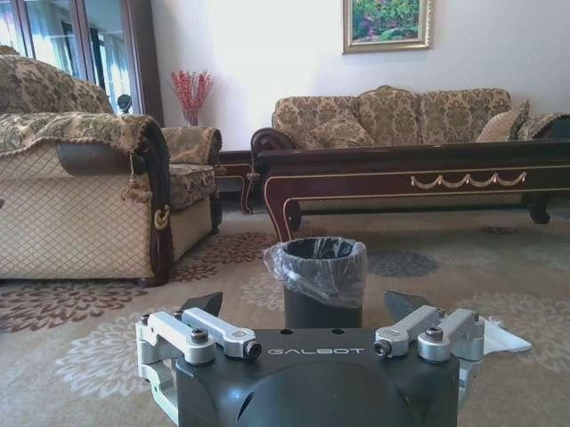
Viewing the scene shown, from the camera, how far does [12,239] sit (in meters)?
1.360

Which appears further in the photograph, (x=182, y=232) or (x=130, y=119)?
(x=182, y=232)

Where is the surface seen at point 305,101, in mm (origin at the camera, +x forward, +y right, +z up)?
(3144, 165, 1050)

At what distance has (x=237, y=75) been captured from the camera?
3.411 metres

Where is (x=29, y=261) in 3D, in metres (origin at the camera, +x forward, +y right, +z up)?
(1.381, -1.019, -0.172)

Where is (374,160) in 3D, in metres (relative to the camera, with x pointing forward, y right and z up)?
(1.427, 0.357, 0.237)

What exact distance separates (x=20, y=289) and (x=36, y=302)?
0.194 meters

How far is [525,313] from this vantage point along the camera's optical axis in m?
1.071

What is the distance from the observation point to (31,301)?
51.85 inches

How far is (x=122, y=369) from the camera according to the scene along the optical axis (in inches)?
34.69

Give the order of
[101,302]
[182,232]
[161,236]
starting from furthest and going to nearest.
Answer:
[182,232]
[161,236]
[101,302]

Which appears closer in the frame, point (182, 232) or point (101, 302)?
point (101, 302)

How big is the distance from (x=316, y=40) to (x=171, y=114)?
1.592m

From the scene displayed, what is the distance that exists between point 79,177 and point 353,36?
9.454 feet

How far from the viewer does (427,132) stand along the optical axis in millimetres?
3067

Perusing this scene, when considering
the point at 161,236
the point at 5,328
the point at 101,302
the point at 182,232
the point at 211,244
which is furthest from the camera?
the point at 211,244

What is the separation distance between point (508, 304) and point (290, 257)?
30.35 inches

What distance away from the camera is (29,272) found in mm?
1398

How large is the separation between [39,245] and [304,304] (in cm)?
112.2

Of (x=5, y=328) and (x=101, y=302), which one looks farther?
(x=101, y=302)

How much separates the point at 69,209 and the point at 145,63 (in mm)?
2364

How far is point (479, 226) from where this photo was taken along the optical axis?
84.07 inches

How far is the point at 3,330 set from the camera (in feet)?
3.615
